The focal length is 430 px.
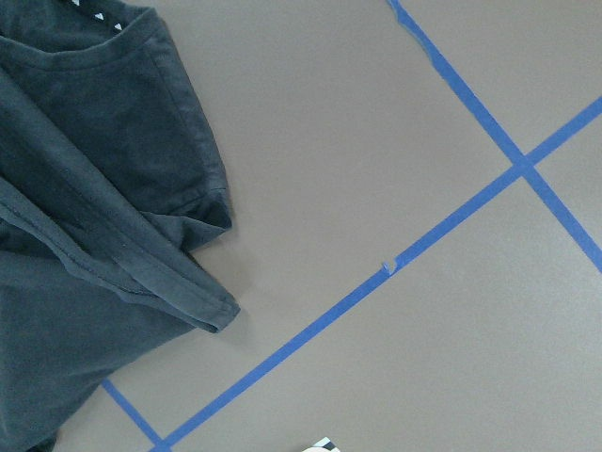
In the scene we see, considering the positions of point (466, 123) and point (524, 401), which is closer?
point (466, 123)

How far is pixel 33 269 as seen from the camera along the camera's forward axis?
0.376 metres

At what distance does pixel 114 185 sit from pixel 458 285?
0.291 meters

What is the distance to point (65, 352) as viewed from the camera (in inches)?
14.64

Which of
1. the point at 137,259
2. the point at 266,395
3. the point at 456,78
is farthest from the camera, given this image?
the point at 266,395

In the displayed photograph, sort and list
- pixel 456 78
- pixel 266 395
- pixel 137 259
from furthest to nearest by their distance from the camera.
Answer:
pixel 266 395, pixel 137 259, pixel 456 78

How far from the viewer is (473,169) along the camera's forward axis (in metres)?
0.328

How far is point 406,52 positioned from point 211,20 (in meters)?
0.152

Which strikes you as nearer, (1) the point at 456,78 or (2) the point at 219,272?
(1) the point at 456,78

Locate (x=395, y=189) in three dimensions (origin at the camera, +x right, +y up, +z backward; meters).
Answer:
(0.072, 0.027, -0.336)

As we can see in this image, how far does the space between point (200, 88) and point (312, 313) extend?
0.661 feet

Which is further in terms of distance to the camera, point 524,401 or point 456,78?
point 524,401

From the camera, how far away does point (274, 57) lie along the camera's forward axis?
33.4cm

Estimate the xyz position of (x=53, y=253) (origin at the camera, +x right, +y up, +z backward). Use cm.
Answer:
(-21.2, -2.5, -37.0)

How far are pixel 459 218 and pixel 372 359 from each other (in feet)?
0.436

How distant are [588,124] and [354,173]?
0.563 feet

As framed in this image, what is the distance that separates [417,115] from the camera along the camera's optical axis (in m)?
0.328

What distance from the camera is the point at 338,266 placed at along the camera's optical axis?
350 mm

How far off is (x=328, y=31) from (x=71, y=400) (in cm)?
38.0

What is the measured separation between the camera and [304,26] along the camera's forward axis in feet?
1.079

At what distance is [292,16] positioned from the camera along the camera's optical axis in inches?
12.95

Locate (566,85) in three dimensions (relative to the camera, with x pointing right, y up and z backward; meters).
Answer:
(0.191, 0.100, -0.312)

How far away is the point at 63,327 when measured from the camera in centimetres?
37.2
